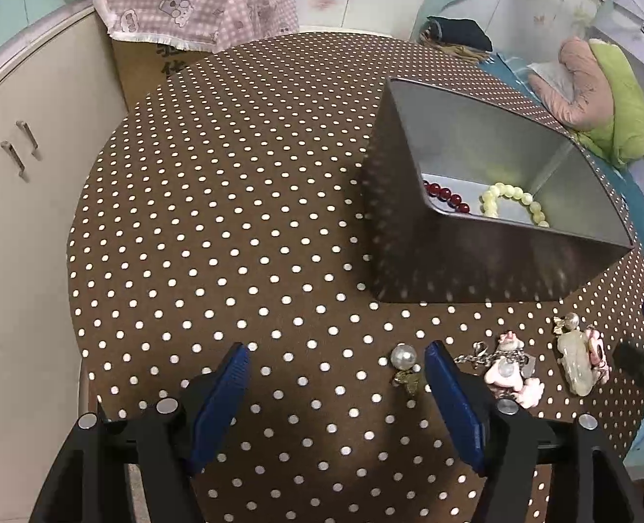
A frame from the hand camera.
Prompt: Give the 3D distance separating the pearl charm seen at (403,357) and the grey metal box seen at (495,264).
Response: 59 mm

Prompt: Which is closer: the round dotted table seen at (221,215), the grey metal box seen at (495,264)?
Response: the grey metal box

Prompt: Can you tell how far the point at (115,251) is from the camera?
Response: 145 mm

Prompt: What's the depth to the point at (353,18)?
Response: 1209 mm

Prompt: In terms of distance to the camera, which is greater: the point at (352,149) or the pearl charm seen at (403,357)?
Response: the point at (352,149)

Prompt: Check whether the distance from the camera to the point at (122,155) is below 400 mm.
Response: yes

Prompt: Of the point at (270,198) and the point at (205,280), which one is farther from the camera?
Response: the point at (270,198)

